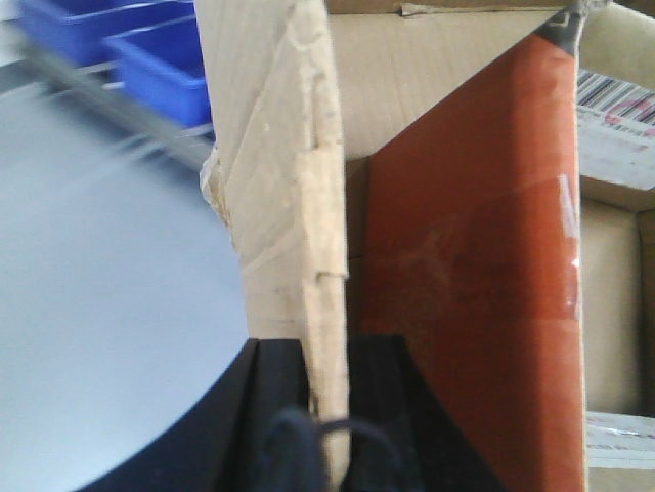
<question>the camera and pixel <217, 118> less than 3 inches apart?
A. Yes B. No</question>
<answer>B. No</answer>
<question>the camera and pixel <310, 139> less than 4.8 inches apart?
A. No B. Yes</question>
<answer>B. Yes</answer>
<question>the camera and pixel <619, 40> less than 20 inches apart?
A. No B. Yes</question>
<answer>B. Yes</answer>
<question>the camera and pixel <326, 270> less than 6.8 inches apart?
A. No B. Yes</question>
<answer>B. Yes</answer>
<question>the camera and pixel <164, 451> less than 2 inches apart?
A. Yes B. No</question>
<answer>B. No</answer>
